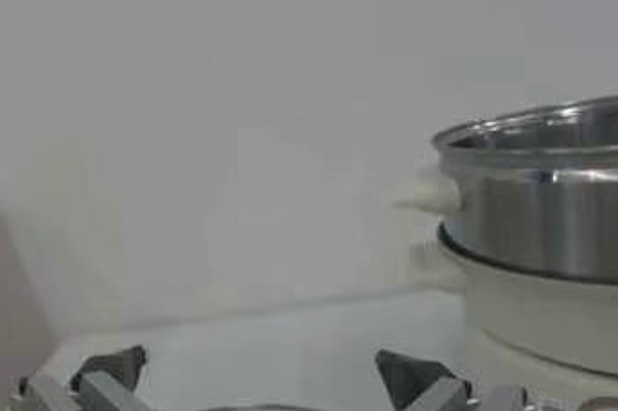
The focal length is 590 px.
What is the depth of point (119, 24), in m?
0.712
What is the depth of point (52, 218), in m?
0.769
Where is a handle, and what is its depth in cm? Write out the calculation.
Pixel: (430, 194)
Endpoints: (409, 185), (459, 196)
Apparent size = sqrt((459 - 409)**2 + (196 - 185)**2) = 51 px
Real size ~ 3.6 cm
Distance = focal length * real size / apparent size = 590 * 3.6 / 51 = 41.6 cm
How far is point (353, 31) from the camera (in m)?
0.686
